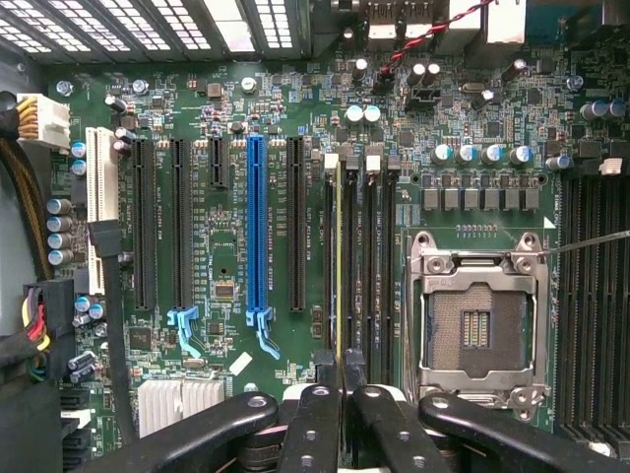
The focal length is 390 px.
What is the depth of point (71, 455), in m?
0.213
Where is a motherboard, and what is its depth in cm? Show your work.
Position in the image: (305, 207)
Edges: (55, 262), (559, 233)
Apparent size = sqrt((559 - 55)**2 + (262 - 233)**2) = 505 px
Physical size ~ 27.1 cm
Depth = focal length * physical size / apparent size = 390 * 27.1 / 505 = 20.9 cm
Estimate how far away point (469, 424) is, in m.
0.091
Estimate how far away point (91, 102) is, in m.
0.210
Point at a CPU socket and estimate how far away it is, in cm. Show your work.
Position in the image: (479, 303)
Edges: (408, 327), (546, 325)
Apparent size = sqrt((546 - 408)**2 + (327 - 325)**2) = 138 px
Physical size ~ 7.5 cm
Depth = focal length * physical size / apparent size = 390 * 7.5 / 138 = 21.2 cm
